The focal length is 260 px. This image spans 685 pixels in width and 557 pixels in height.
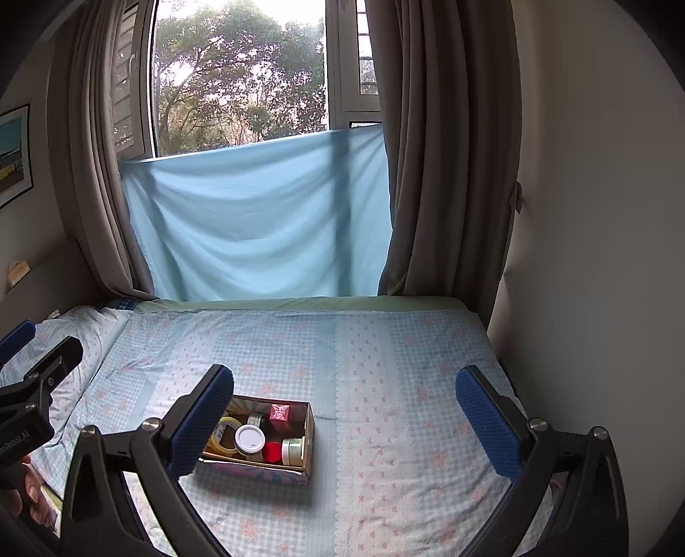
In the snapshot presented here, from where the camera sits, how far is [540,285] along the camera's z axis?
2.229ft

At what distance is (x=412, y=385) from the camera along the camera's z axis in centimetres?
67.5

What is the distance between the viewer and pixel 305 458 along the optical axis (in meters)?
0.451

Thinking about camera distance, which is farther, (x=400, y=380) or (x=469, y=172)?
(x=469, y=172)

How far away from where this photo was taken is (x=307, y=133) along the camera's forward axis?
0.884 meters

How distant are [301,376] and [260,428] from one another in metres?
0.213

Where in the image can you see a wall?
(600, 214)

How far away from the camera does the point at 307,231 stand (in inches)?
43.10

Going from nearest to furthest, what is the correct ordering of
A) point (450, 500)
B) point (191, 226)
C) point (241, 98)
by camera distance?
point (450, 500)
point (241, 98)
point (191, 226)

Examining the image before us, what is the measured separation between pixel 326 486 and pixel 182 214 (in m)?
1.201

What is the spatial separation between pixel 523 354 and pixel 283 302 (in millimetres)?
931

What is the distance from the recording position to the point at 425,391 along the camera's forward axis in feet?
2.151

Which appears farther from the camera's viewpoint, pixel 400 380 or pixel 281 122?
pixel 281 122

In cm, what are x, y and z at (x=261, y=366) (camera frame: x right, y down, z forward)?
(-24.5, 22.8, 75.6)

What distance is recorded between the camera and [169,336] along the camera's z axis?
852 mm

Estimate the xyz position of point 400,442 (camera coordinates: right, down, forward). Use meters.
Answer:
(0.139, 0.360, 0.546)

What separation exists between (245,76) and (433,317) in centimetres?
122.1

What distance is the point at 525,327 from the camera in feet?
2.498
